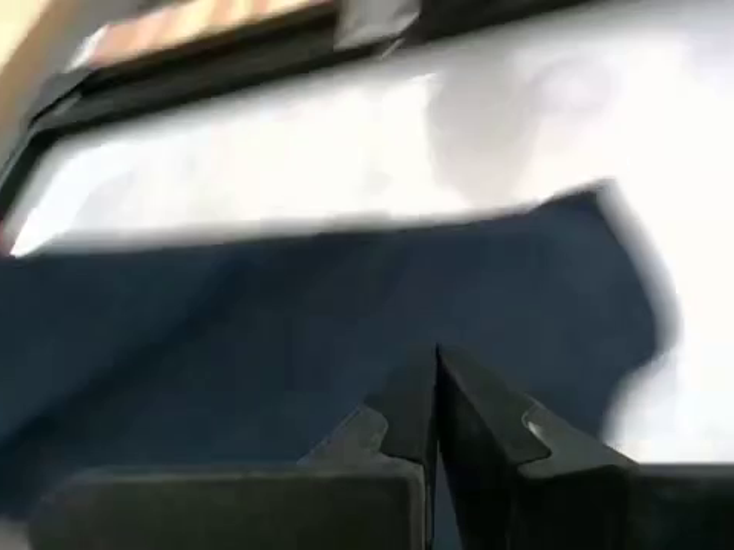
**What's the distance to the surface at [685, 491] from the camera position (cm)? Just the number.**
3.4

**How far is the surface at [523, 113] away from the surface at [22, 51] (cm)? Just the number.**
52.4

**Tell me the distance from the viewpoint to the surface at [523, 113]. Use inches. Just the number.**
10.9

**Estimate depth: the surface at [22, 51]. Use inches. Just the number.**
20.5

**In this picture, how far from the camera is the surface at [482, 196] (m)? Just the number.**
0.254

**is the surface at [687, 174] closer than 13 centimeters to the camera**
No

